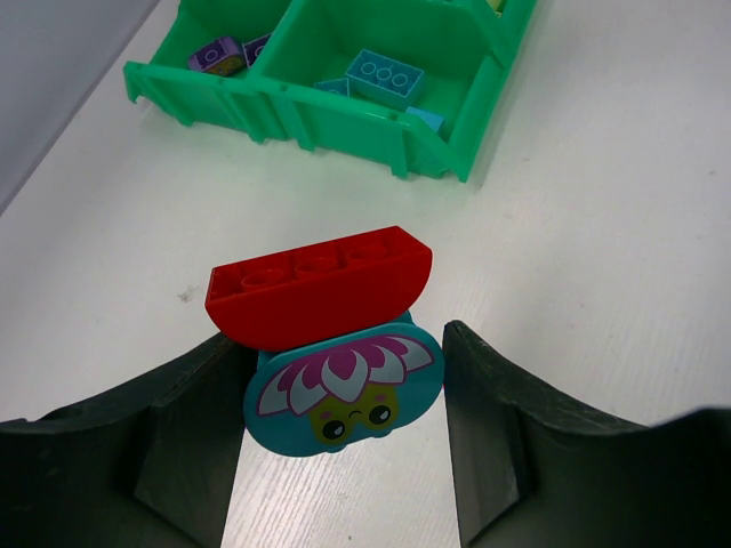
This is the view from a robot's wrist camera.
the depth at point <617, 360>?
Roughly 296 millimetres.
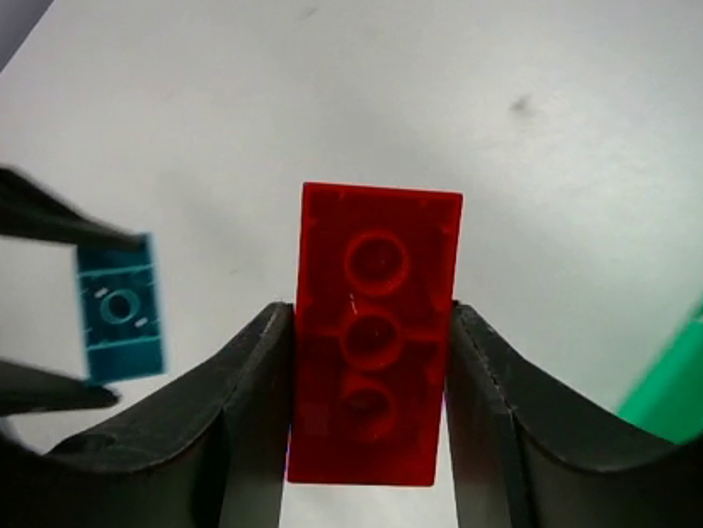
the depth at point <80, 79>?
Roughly 615 millimetres.
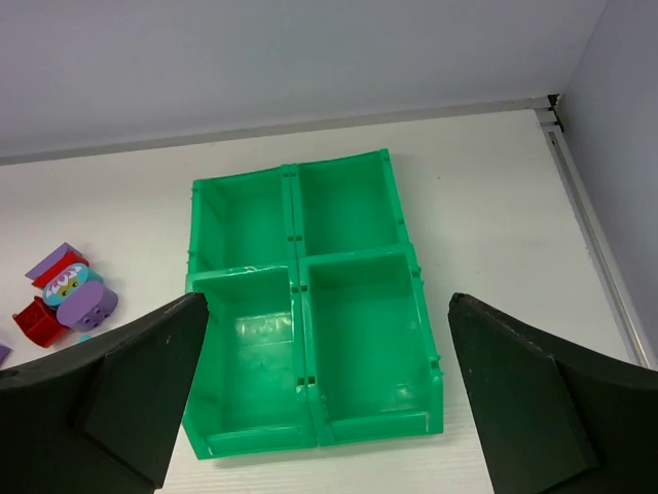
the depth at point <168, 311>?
Roughly 122 millimetres.
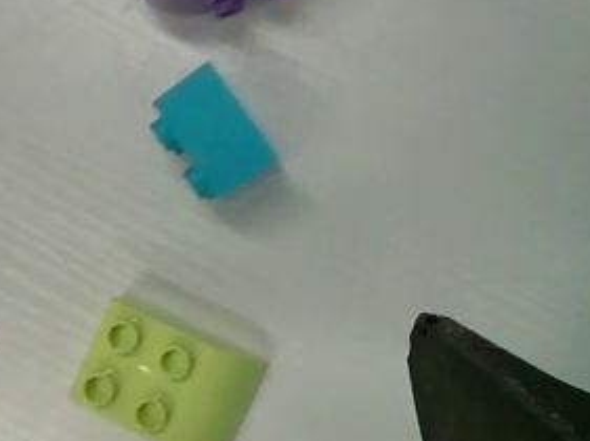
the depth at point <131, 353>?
Roughly 226 millimetres.
